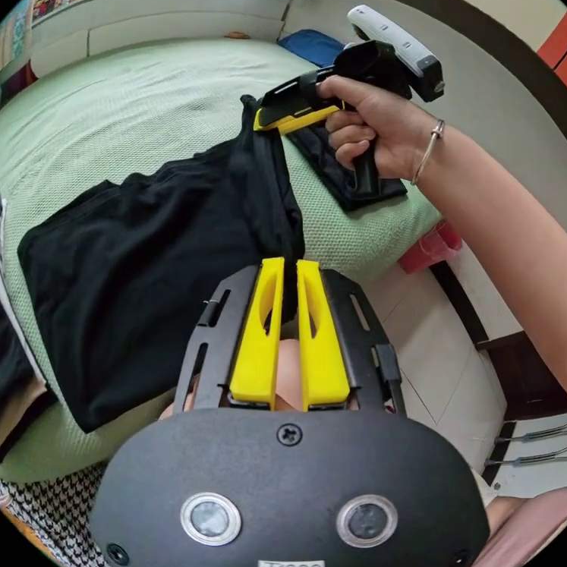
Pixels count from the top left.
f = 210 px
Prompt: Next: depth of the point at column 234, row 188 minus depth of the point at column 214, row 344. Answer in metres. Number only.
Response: 0.298

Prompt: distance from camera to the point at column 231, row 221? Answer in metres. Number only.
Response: 0.356

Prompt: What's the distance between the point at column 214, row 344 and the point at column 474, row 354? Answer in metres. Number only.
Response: 1.981

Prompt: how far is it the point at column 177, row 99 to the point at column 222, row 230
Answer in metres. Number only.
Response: 0.518

